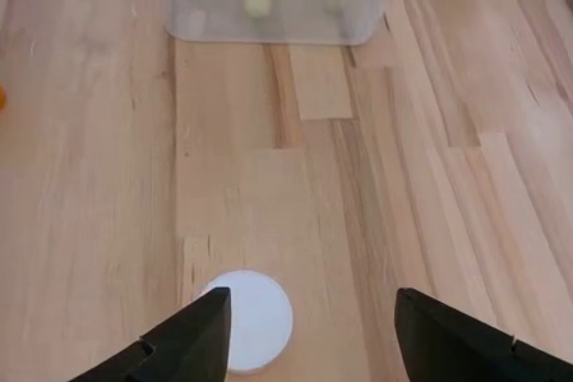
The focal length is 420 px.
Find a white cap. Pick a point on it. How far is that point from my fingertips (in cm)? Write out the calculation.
Where the fingertips would meet: at (319, 305), depth: about 10.9 cm
White cap: at (260, 304), depth: about 18.6 cm
Ahead = object depth - fingertip depth = 18.6 - 10.9 = 7.7 cm
Right of the fingertips: about -1.9 cm
Down from the fingertips: about 1.3 cm
Straight-line distance = sqrt(ahead^2 + right^2 + down^2) = sqrt(7.7^2 + (-1.9)^2 + 1.3^2) = 8.0 cm
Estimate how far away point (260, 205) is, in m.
0.281
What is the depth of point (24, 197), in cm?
27.0
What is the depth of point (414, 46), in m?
0.357
